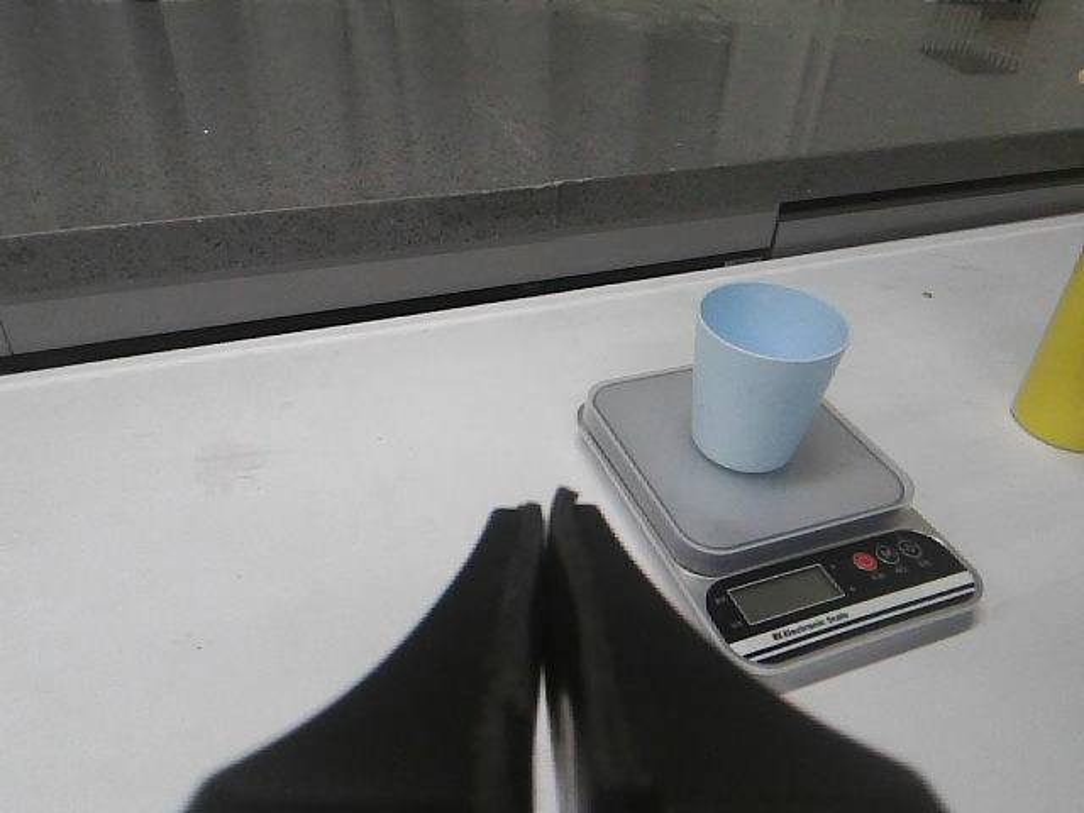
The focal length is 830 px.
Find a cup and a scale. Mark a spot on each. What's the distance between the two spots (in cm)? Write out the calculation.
Cup: pixel (769, 339), depth ≈ 45.9 cm
Scale: pixel (810, 571), depth ≈ 41.4 cm
Gap in the image plane ≈ 11.7 cm
Depth gap = 45.9 - 41.4 = 4.5 cm
Total distance = √(gap in the image plane² + depth gap²) = √(11.7² + 4.5²) = 12.5 cm
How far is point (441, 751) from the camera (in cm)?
6.0
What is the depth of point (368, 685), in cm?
7.1
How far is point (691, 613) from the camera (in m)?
0.404
